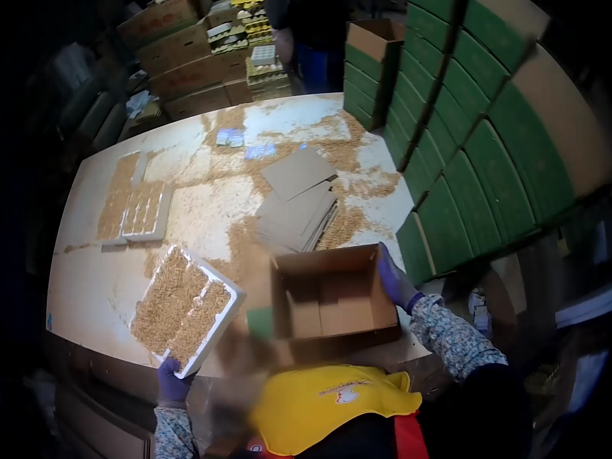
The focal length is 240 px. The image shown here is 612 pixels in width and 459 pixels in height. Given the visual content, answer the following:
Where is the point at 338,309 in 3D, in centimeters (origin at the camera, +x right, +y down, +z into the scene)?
(9.5, 22.4, 63.6)

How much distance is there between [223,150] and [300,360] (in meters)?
0.869

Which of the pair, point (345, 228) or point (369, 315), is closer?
point (369, 315)

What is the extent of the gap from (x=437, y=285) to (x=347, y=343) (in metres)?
0.362

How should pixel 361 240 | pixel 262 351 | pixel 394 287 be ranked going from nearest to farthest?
pixel 394 287, pixel 262 351, pixel 361 240

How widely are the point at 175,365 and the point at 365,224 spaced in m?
0.694

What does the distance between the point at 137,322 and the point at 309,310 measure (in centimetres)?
44.5

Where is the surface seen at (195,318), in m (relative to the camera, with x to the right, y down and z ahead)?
(-0.211, 0.178, 0.399)

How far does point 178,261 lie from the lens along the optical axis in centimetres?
42.3

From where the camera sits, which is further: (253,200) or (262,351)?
(253,200)

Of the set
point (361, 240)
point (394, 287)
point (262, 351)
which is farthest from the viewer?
point (361, 240)

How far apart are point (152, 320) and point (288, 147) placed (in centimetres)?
79.6

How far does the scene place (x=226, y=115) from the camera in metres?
1.024

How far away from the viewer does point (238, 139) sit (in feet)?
3.158

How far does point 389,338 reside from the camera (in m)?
0.622

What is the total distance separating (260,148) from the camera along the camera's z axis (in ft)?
3.075

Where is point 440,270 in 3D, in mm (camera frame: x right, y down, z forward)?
(346, 105, 521)

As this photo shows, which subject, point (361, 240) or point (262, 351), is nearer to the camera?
point (262, 351)

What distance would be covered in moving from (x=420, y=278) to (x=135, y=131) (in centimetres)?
258.8

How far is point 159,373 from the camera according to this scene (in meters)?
0.350

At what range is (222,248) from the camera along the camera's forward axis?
774 mm

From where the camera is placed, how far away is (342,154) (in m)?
0.907

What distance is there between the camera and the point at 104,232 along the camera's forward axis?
75.1 cm
